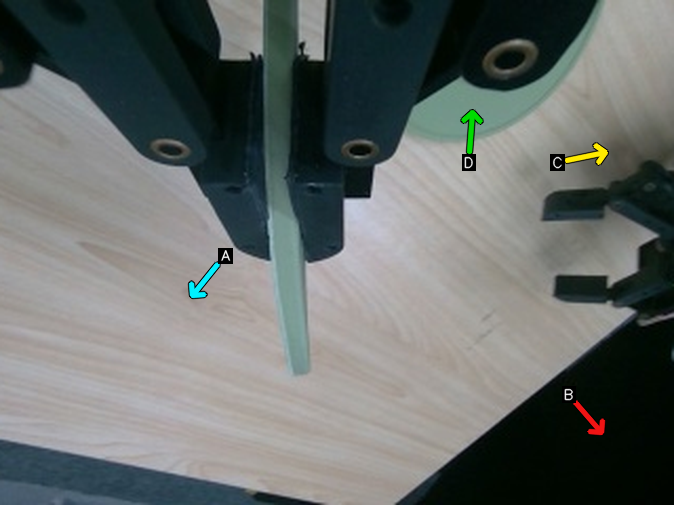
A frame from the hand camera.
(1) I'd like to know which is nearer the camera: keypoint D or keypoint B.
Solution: keypoint D
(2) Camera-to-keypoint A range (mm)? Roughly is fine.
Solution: 319mm
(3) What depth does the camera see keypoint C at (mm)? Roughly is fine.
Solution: 354mm
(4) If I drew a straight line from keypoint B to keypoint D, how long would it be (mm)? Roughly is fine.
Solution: 1063mm
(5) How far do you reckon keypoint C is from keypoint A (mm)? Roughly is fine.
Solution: 329mm
